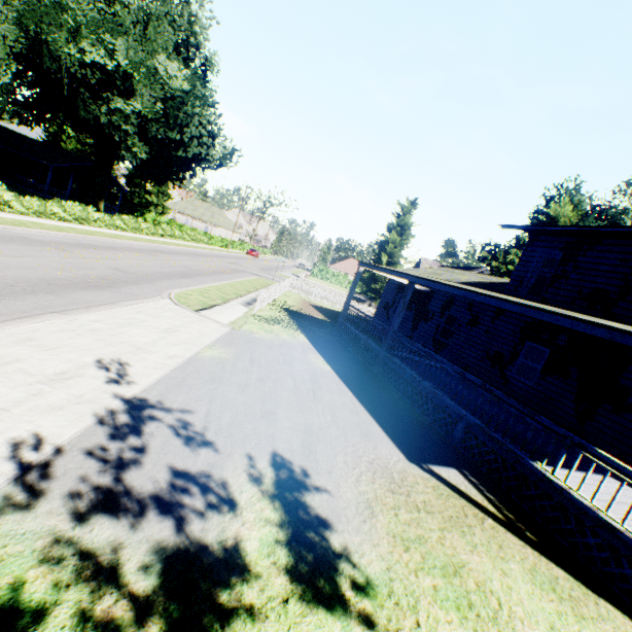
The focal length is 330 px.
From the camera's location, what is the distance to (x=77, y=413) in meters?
5.26

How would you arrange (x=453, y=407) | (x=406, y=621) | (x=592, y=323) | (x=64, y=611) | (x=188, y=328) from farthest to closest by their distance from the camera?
(x=188, y=328) > (x=453, y=407) > (x=592, y=323) > (x=406, y=621) > (x=64, y=611)

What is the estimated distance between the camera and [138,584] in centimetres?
328

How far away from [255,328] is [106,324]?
6.16 m

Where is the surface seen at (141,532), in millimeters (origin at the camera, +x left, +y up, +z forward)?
(2013, -2499, 3792)

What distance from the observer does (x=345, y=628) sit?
11.8ft

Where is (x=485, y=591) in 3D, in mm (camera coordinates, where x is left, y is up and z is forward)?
(-2439, -3972, 4798)

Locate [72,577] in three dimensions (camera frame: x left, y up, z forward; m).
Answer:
(2.32, -2.50, 3.13)

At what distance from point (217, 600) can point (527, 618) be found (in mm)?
4307

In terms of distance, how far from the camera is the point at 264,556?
13.3 feet

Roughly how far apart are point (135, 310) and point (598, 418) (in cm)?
1559

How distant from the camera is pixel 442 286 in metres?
11.7

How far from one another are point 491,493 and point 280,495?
538 centimetres

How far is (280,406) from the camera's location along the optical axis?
8067 millimetres

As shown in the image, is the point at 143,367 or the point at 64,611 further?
the point at 143,367

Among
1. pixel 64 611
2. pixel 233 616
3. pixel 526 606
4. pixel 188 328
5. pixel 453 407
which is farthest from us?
pixel 188 328

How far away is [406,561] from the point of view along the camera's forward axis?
4.80 meters

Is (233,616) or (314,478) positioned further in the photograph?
(314,478)

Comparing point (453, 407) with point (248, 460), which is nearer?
point (248, 460)

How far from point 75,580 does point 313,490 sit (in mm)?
3329

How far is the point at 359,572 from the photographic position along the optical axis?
14.2 feet

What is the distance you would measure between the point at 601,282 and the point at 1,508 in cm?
1618

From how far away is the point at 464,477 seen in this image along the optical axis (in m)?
7.95
